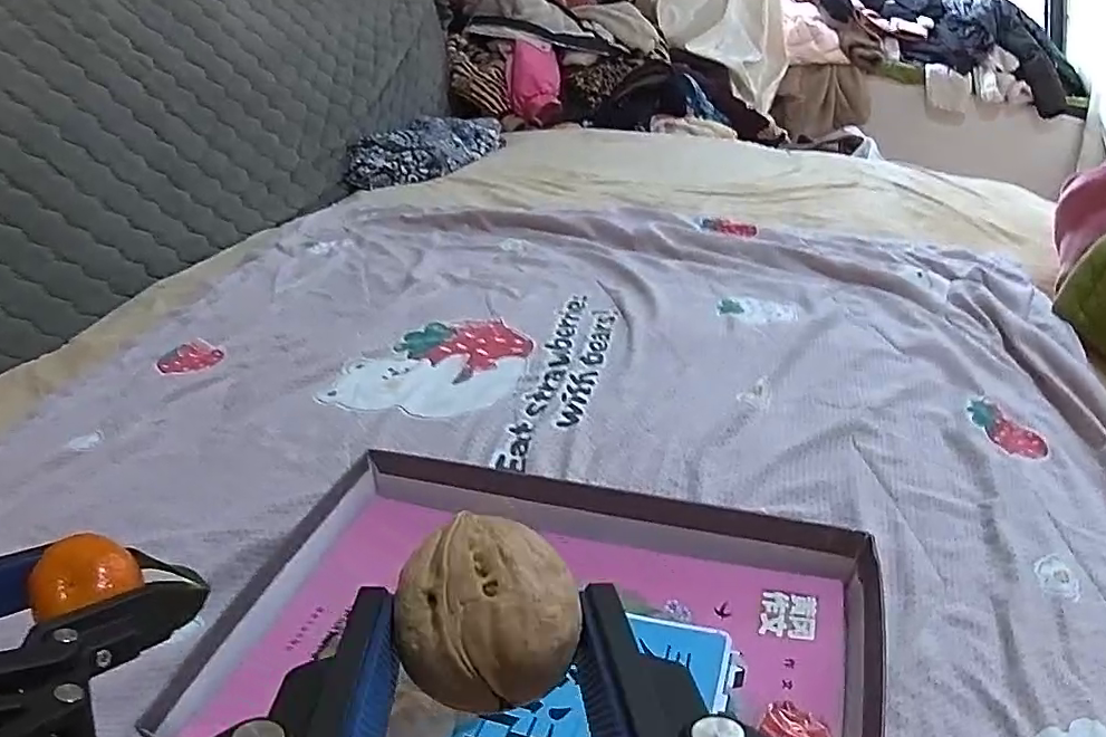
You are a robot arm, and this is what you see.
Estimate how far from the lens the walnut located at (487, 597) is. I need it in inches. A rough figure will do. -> The depth is 4 inches.
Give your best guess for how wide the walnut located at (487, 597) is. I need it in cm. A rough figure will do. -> Probably around 3 centimetres.
